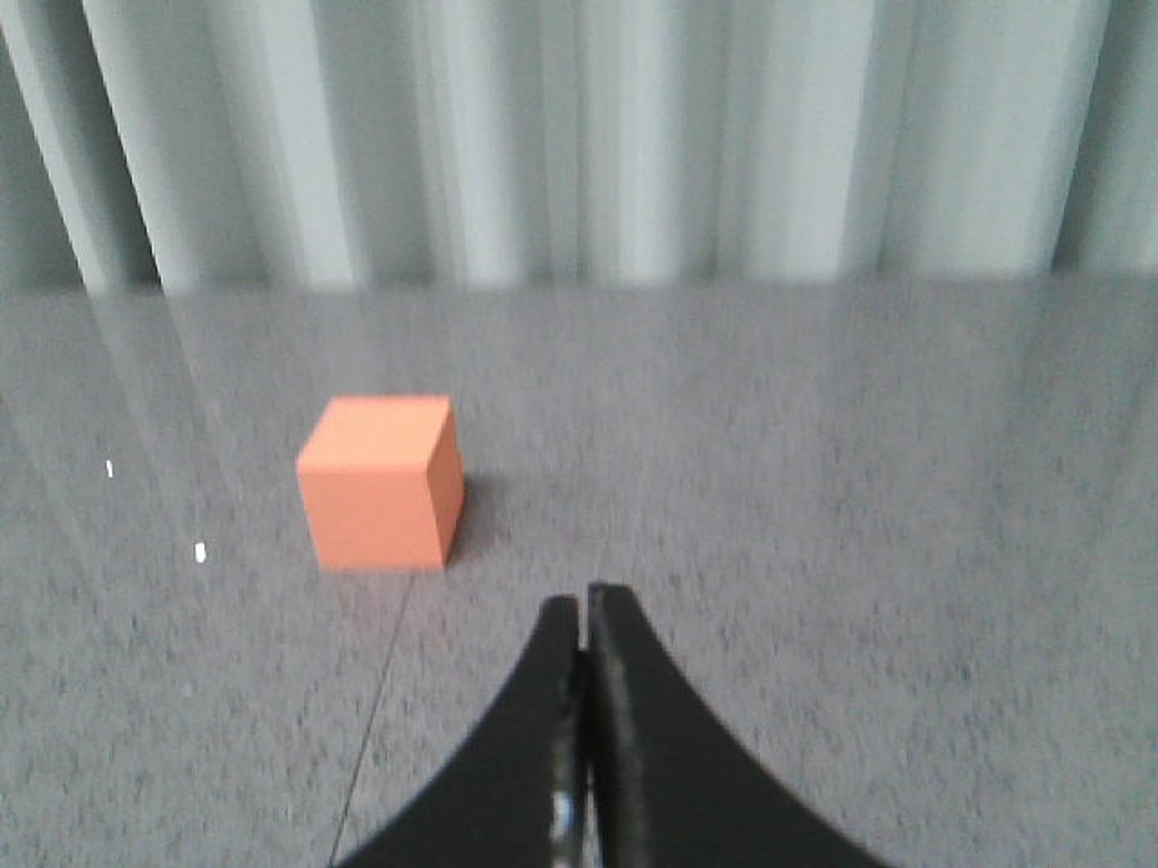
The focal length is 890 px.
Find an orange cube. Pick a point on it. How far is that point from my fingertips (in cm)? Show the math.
Where the fingertips would meet: pixel (596, 657), depth ≈ 11.7 cm
Orange cube: pixel (380, 462), depth ≈ 40.4 cm
Forward = object depth - fingertip depth = 40.4 - 11.7 = 28.7 cm
Right of the fingertips ≈ -9.0 cm
Down from the fingertips ≈ -1.0 cm
Straight-line distance = sqrt(forward^2 + right^2 + down^2) = sqrt(28.7^2 + (-9.0)^2 + (-1.0)^2) = 30.1 cm
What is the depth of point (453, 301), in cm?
70.3
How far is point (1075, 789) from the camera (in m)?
0.32
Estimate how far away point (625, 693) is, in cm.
8.6
